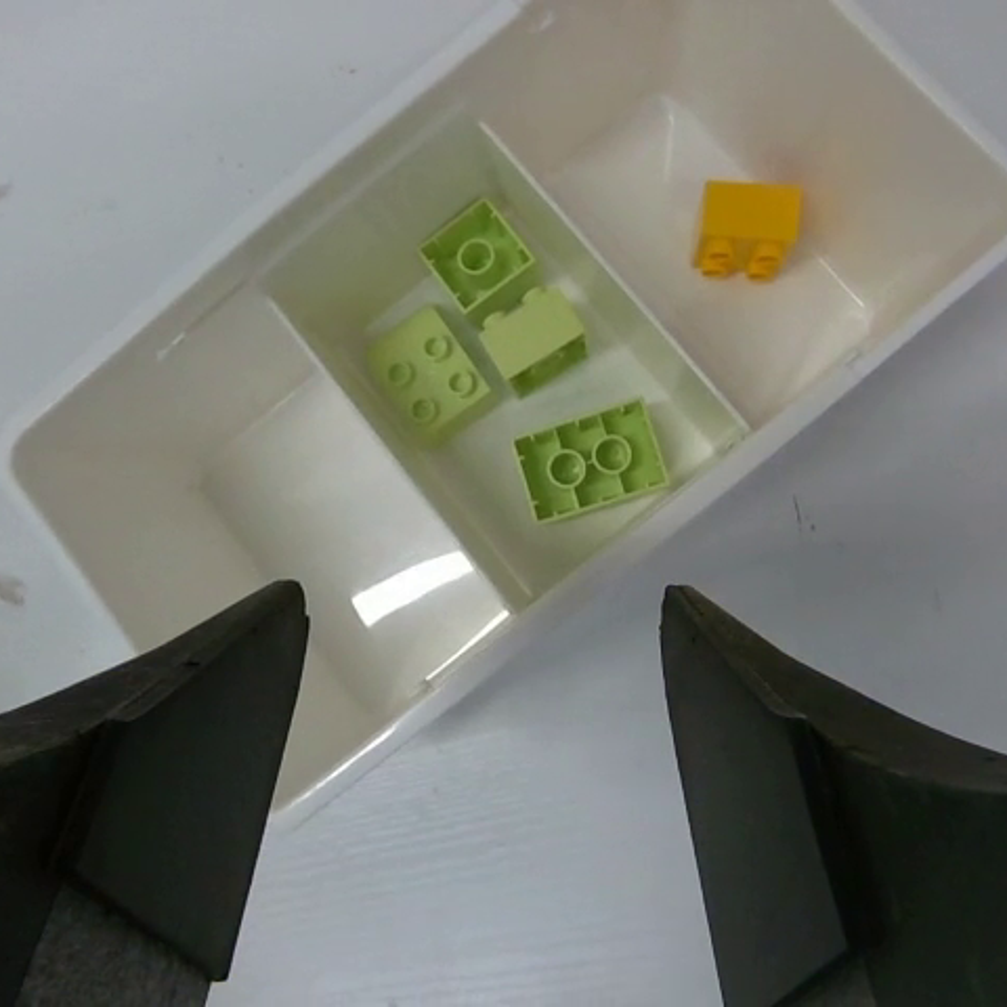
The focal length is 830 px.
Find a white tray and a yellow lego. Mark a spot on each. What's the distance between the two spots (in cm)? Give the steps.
White tray: at (221, 452), depth ≈ 31.9 cm
Yellow lego: at (752, 219), depth ≈ 27.2 cm
Offset in the image plane ≈ 20.7 cm
Depth offset = 31.9 − 27.2 = 4.7 cm
Total distance = √(offset in the image plane² + depth offset²) = √(20.7² + 4.7²) = 21.2 cm
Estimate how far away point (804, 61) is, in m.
0.240
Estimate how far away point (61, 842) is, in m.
0.070
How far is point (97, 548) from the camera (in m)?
0.241
